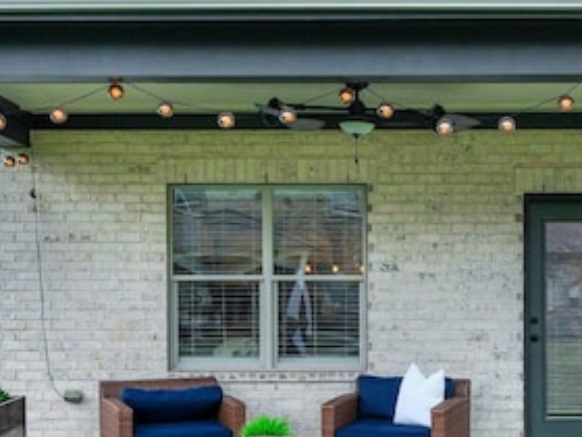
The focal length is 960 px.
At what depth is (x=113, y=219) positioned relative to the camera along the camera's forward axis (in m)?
7.73

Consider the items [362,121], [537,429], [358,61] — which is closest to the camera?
[358,61]

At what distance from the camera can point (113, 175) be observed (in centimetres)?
773

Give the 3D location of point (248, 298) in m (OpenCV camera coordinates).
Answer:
(-0.34, 0.64, 7.73)

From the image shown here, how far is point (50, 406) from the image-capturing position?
770 centimetres

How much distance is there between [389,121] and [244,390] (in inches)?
94.4

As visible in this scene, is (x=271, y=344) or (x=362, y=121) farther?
(x=271, y=344)

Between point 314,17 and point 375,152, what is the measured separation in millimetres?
2894

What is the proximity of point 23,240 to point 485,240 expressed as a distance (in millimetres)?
3648

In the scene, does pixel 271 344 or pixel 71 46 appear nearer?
pixel 71 46

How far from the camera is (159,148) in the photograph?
7705 millimetres

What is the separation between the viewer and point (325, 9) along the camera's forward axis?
463 cm

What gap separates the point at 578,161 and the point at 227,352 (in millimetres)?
3192

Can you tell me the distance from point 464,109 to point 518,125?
535 mm

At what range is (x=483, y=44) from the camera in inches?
189

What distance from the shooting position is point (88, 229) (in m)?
7.73

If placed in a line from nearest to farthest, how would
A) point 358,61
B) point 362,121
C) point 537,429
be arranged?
point 358,61 < point 362,121 < point 537,429

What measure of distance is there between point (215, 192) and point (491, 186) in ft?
7.25

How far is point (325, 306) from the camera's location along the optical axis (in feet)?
25.1

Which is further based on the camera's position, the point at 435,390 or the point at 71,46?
the point at 435,390

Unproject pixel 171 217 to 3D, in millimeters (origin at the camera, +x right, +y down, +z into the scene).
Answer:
(-948, -8, 7762)

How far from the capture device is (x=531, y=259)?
7.44m

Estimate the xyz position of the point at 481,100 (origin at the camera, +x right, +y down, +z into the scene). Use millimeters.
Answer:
(1367, -845, 6785)
